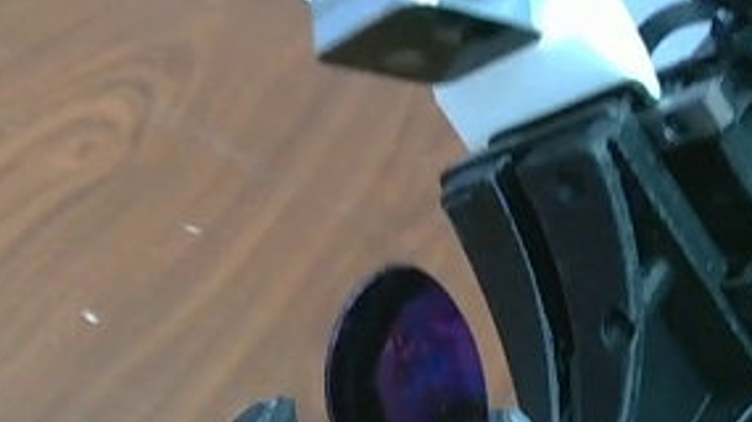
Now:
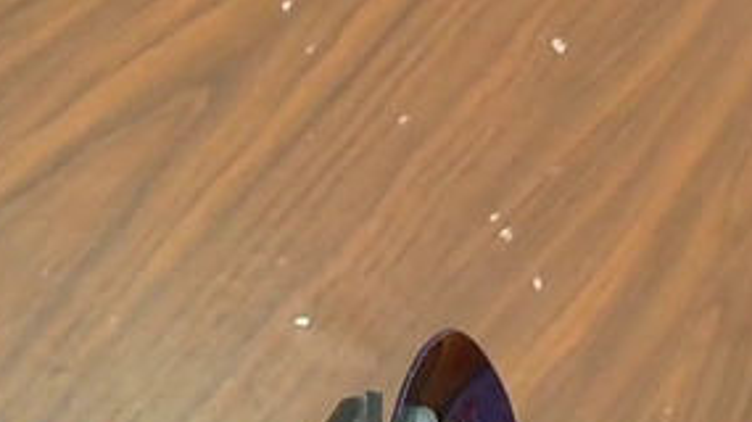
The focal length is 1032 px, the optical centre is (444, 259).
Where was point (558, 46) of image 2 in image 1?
[90, 317]
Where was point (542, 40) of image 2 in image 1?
[76, 316]
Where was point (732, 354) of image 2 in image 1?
out of view
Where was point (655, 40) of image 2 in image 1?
[188, 294]
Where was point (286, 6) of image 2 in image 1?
out of view
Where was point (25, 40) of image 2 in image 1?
out of view
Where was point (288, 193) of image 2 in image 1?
out of view
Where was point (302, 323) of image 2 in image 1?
out of view
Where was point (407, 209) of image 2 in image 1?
out of view
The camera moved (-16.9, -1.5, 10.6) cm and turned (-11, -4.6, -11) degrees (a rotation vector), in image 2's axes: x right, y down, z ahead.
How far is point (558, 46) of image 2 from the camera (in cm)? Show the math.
Match in image 1: (90, 317)
Lens distortion: small
With the camera's turn undone = (90, 317) rotated by (11, 4.6, 11) degrees = (190, 60)
Disparity in x = 190 − 558 = -368 px
Pixels from centre = 190 − 444 = -254 px
Depth = (focal length × move right − pixels from centre × move ahead) ÷ disparity = (1032 × (-16.9) − (-254) × 10.6) ÷ (-368) = (-17440.8 − (-2692.4)) ÷ (-368) = -14748.4 ÷ (-368) = 40.1 cm
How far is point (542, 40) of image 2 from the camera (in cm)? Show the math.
Match in image 1: (76, 316)
Lens distortion: small
With the camera's turn undone = (76, 316) rotated by (11, 4.6, 11) degrees = (177, 56)
Disparity in x = 177 − 542 = -365 px
Pixels from centre = 177 − 444 = -267 px
Depth = (focal length × move right − pixels from centre × move ahead) ÷ disparity = (1032 × (-16.9) − (-267) × 10.6) ÷ (-365) = (-17440.8 − (-2830.2)) ÷ (-365) = -14610.6 ÷ (-365) = 40.0 cm
